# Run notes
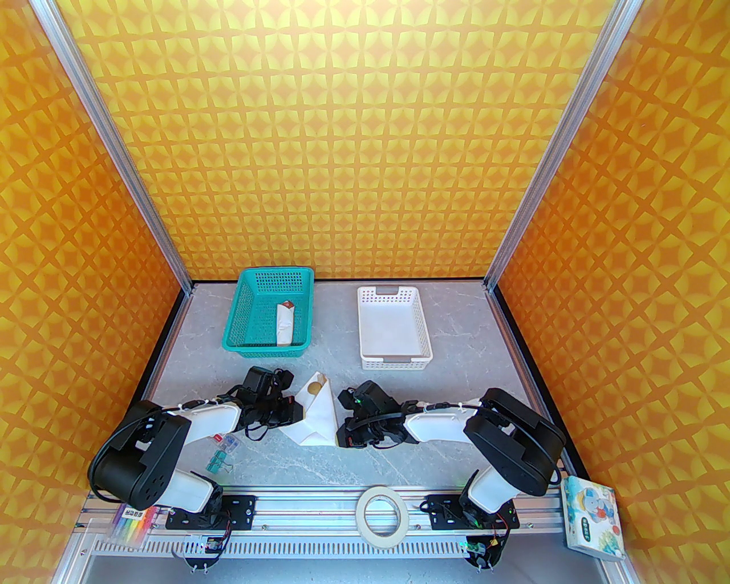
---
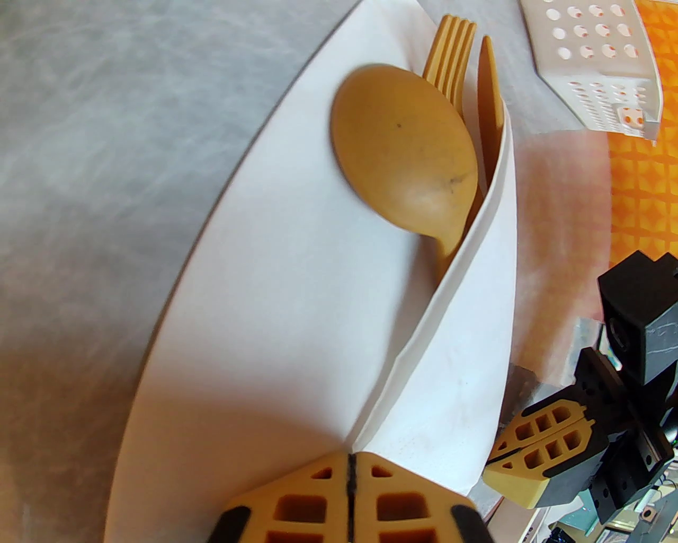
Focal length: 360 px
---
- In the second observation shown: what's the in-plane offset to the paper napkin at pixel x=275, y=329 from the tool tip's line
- 0.8 centimeters to the left, then 4.1 centimeters up
